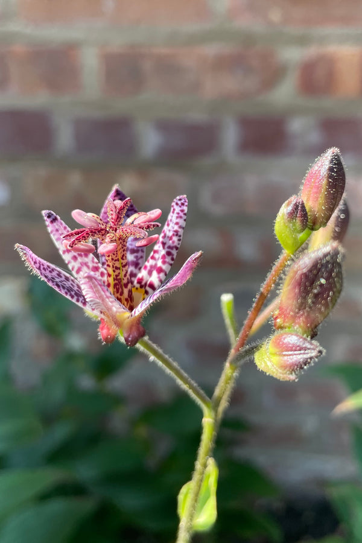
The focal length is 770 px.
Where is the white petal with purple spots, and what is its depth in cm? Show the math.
Location: (165, 248)
Edges: (145, 292), (185, 196)
Apparent size = √((185 − 145)² + (292 − 196)²) = 104 px
Real size ≈ 1.9 cm
Distance = focal length × real size ÷ apparent size = 770 × 1.9 ÷ 104 = 14.1 cm
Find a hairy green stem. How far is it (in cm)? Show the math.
Location: (242, 339)
Edges: (217, 420), (283, 251)
Apparent size = √((283 − 217)² + (420 − 251)²) = 181 px
Real size ≈ 3.1 cm
Distance = focal length × real size ÷ apparent size = 770 × 3.1 ÷ 181 = 13.2 cm
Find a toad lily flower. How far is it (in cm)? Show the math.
Location: (115, 263)
Edges: (39, 276), (200, 252)
Apparent size = √((200 − 39)² + (276 − 252)²) = 163 px
Real size ≈ 3.0 cm
Distance = focal length × real size ÷ apparent size = 770 × 3.0 ÷ 163 = 14.2 cm
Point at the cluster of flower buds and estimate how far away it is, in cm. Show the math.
Location: (307, 268)
Edges: (285, 379), (332, 147)
Apparent size = √((332 − 285)² + (379 − 147)²) = 237 px
Real size ≈ 4.0 cm
Distance = focal length × real size ÷ apparent size = 770 × 4.0 ÷ 237 = 13.0 cm
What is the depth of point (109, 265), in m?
0.147
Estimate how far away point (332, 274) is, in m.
0.128
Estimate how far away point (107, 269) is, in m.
0.147
